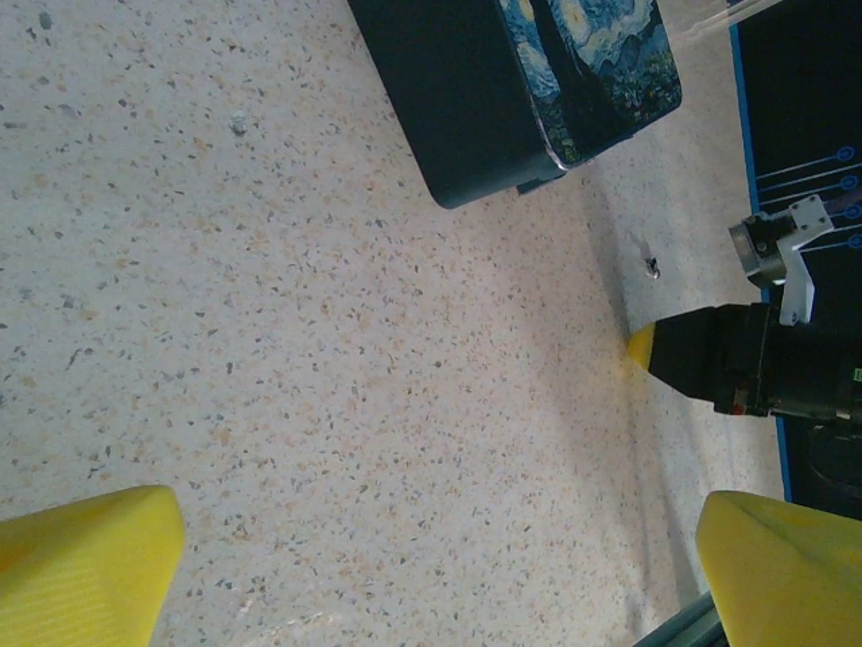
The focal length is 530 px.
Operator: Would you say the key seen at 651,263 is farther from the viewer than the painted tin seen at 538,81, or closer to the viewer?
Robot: farther
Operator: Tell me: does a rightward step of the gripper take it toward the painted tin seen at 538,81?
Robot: yes
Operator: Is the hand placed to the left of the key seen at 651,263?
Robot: yes
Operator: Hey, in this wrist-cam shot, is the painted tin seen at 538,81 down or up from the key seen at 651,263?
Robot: up
